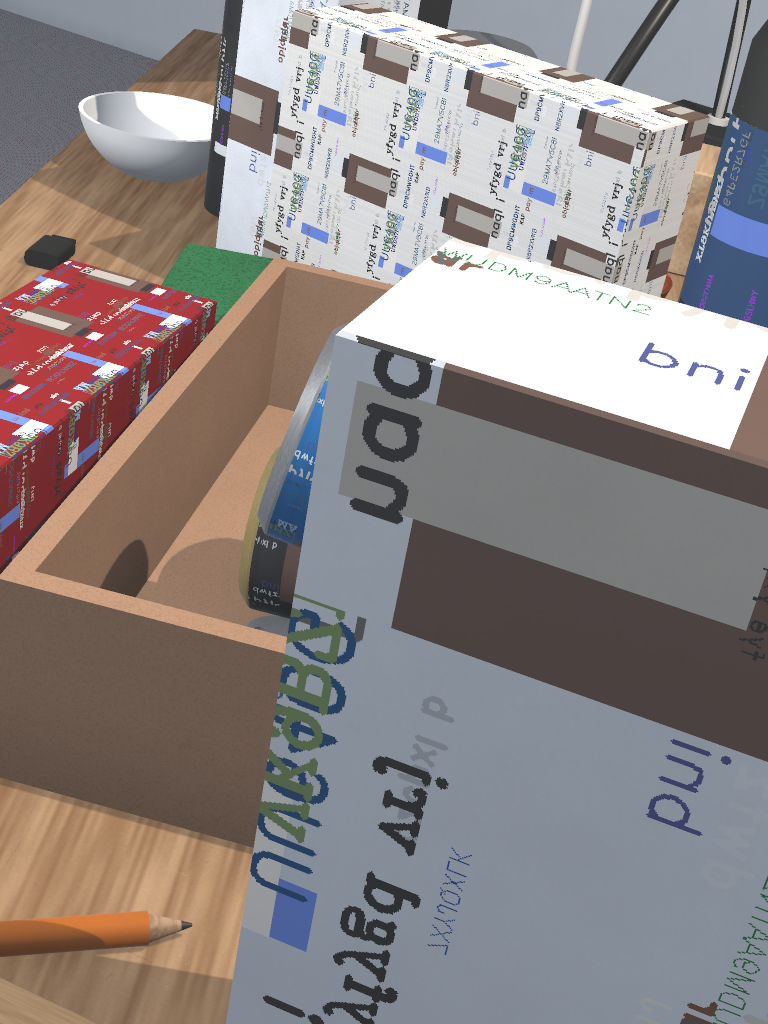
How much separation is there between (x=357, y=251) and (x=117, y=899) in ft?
1.38

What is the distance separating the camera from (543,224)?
688 millimetres

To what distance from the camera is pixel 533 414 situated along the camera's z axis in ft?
0.79

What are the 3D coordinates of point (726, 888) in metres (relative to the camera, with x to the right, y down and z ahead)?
(0.063, 0.069, 0.268)

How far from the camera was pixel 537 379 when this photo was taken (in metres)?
0.24

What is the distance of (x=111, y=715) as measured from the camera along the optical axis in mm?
442

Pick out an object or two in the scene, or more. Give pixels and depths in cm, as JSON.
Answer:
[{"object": "plug", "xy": [50, 252], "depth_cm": 81.7}]

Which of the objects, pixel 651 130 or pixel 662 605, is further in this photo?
pixel 651 130

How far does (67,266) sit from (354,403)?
42.1 centimetres

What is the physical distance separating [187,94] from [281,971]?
38.08 inches

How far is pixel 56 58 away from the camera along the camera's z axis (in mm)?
4594

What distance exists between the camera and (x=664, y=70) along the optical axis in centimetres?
395.1

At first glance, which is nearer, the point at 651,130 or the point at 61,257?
the point at 651,130

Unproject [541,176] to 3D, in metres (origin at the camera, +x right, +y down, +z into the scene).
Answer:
(0.073, -0.156, 0.680)

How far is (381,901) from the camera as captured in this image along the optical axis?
0.983 feet

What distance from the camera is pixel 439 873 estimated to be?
11.45 inches
